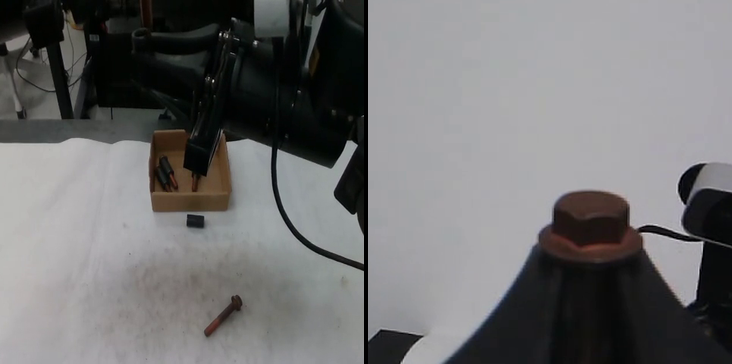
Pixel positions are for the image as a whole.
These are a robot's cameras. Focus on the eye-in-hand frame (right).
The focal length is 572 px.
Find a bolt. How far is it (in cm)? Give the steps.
Position in the image: (590, 222)
Endpoints: (552, 218), (629, 218)
Apparent size = 629 - 552 = 77 px
Actual size ~ 1.5 cm
Distance from the camera = focal length * actual size / apparent size = 572 * 1.5 / 77 = 11.1 cm
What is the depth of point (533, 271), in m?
0.101
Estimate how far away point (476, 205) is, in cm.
71.8
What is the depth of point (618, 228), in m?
0.108
